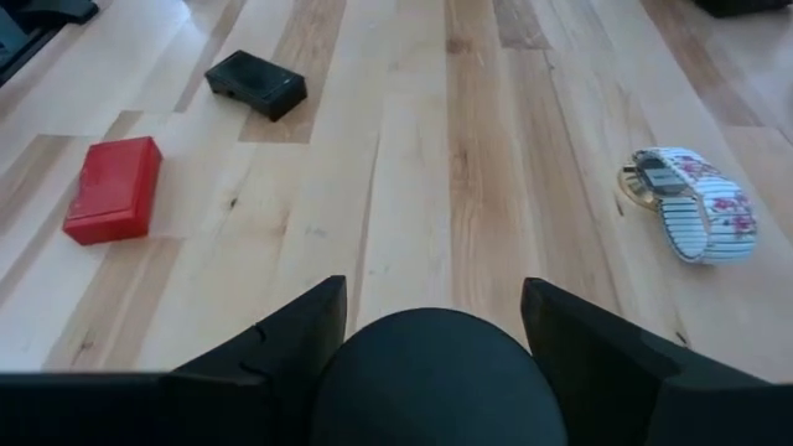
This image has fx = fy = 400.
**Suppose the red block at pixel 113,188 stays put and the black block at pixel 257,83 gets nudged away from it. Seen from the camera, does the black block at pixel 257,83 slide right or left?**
right

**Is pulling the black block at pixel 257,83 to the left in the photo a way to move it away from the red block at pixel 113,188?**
no

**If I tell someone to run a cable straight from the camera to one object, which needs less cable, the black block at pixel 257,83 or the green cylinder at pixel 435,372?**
the green cylinder

